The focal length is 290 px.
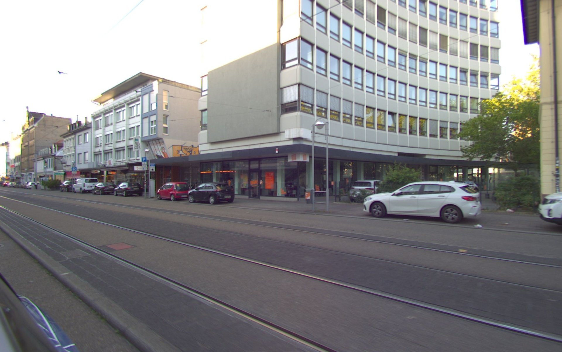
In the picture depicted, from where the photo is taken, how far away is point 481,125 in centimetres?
2435

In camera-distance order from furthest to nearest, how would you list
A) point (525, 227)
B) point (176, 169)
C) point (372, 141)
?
1. point (176, 169)
2. point (372, 141)
3. point (525, 227)

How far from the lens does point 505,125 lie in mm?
22400

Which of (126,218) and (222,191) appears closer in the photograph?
(126,218)

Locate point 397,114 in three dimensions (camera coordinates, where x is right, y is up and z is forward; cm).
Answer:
(1218, 593, 2941)

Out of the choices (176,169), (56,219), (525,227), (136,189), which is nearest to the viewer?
(525,227)

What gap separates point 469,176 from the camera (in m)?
35.2

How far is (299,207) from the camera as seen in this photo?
16864mm

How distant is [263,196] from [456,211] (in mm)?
14229

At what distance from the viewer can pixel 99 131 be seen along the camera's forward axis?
4707 cm

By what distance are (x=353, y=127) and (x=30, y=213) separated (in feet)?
72.6

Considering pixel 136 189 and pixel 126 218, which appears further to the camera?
pixel 136 189

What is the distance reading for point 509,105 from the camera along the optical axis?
22.3 metres

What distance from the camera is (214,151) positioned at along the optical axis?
87.6 ft

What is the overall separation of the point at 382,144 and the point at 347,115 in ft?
16.7

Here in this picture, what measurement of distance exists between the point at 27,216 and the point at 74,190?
108 ft

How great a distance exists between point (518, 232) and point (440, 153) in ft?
88.2

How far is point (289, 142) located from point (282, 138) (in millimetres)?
699

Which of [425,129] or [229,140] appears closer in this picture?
[229,140]

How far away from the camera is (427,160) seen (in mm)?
29413

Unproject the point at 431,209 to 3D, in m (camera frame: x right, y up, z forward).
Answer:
(5.72, -1.22, 10.81)

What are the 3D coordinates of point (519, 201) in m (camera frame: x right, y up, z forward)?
(11.09, -1.16, 13.34)

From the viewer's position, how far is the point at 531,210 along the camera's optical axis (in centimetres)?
1305
